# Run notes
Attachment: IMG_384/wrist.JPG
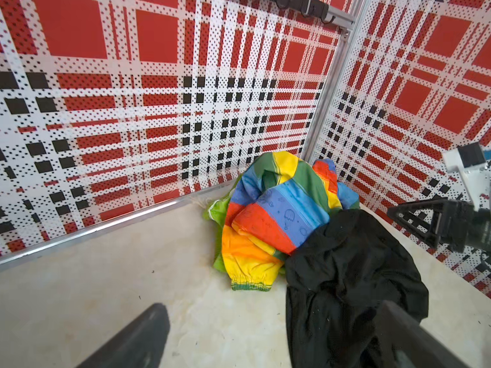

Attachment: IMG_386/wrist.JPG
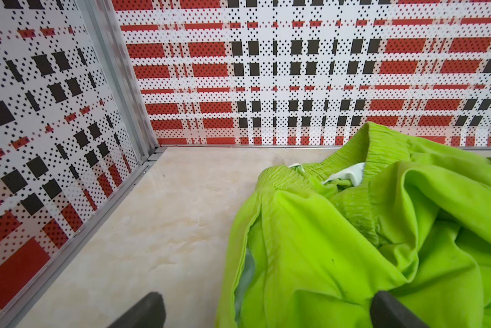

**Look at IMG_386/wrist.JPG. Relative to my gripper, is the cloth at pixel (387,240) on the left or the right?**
right

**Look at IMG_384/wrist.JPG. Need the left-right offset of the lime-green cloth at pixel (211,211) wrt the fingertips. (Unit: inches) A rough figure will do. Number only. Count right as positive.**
-5

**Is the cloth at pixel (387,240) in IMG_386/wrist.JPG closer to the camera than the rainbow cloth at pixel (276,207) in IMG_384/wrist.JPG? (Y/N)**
Y

